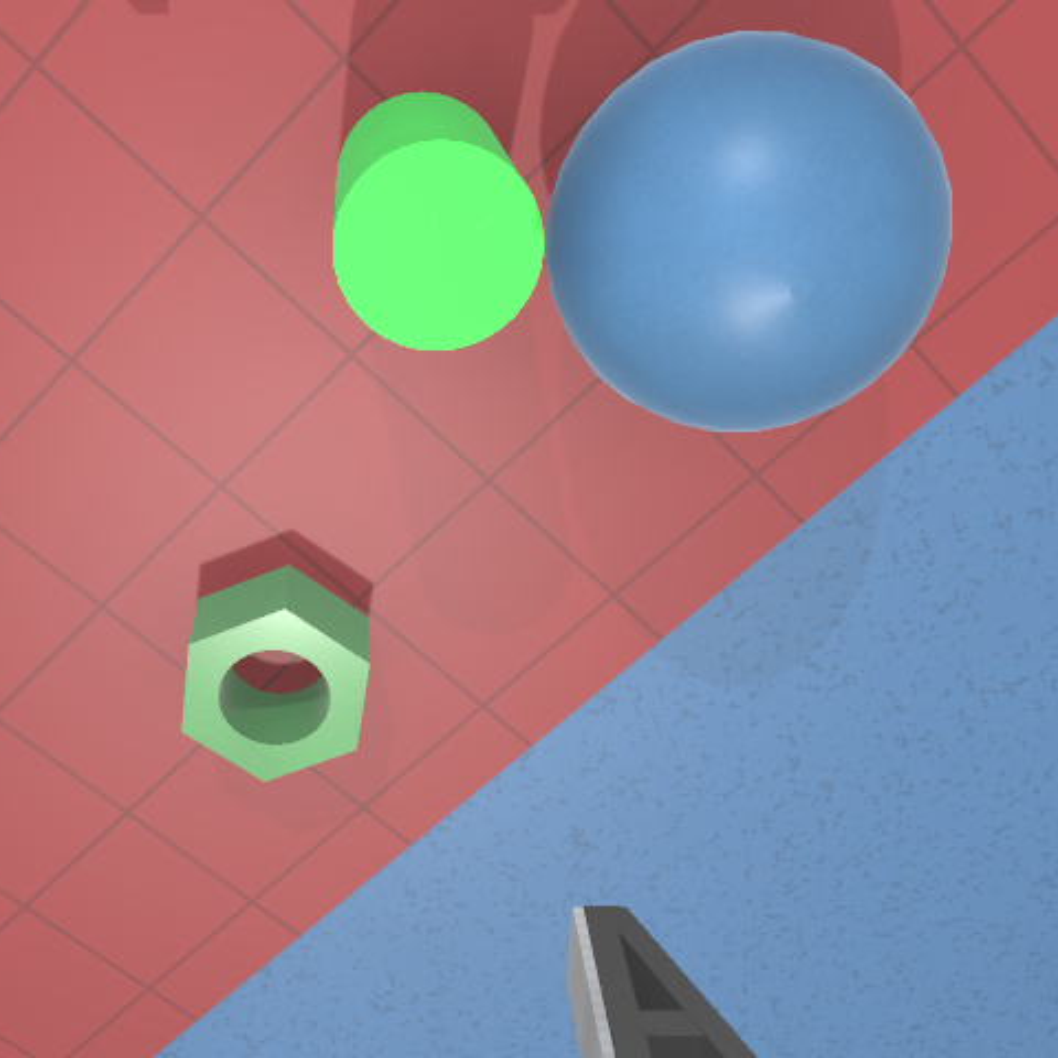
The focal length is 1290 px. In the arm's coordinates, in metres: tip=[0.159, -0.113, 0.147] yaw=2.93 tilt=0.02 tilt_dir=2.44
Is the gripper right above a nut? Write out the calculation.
Nut: at (267, 717)
Where the gripper would land: (309, 386)
Gap right in the picture: about -0.009 m
Gap up in the picture: about -0.076 m
Picture right, in the arm's axes = (cos(yaw), sin(yaw)) = (cos(2.93), sin(2.93)) = (-0.978, 0.210)
Picture up, in the arm's axes = (-sin(yaw), cos(yaw)) = (-0.210, -0.978)
Move = gap right * picture right + gap up * picture up = -0.009 * (-0.978, 0.210) + (-0.076) * (-0.210, -0.978) = (0.025, 0.072) m
Goal = tip + move = (0.159, -0.113) + (0.025, 0.072) = (0.184, -0.041) m
Distance to move = sqrt(0.025^2 + 0.072^2) = 0.076 m
Lined up (within 0.02 m)? 0.076 >= 0.02, so no
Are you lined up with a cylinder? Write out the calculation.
Cylinder: at (433, 225)
Where the gripper would land: (309, 386)
Gap right in the picture: about 0.022 m
Gap up in the picture: about 0.046 m
Picture right, in the arm's axes = (cos(yaw), sin(yaw)) = (cos(2.93), sin(2.93)) = (-0.978, 0.210)
Picture up, in the arm's axes = (-sin(yaw), cos(yaw)) = (-0.210, -0.978)
Move = gap right * picture right + gap up * picture up = 0.022 * (-0.978, 0.210) + 0.046 * (-0.210, -0.978) = (-0.031, -0.040) m
Goal = tip + move = (0.159, -0.113) + (-0.031, -0.040) = (0.128, -0.153) m
Distance to move = sqrt((-0.031)^2 + (-0.040)^2) = 0.051 m
Lined up (within 0.02 m)? 0.051 >= 0.02, so no
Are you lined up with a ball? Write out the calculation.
Ball: at (748, 230)
Where the gripper would land: (309, 386)
Gap right in the picture: about 0.068 m
Gap up in the picture: about 0.047 m
Picture right, in the arm's axes = (cos(yaw), sin(yaw)) = (cos(2.93), sin(2.93)) = (-0.978, 0.210)
Picture up, in the arm's axes = (-sin(yaw), cos(yaw)) = (-0.210, -0.978)
Move = gap right * picture right + gap up * picture up = 0.068 * (-0.978, 0.210) + 0.047 * (-0.210, -0.978) = (-0.076, -0.032) m
Goal = tip + move = (0.159, -0.113) + (-0.076, -0.032) = (0.083, -0.145) m
Distance to move = sqrt((-0.076)^2 + (-0.032)^2) = 0.082 m
Lined up (within 0.02 m)? 0.082 >= 0.02, so no
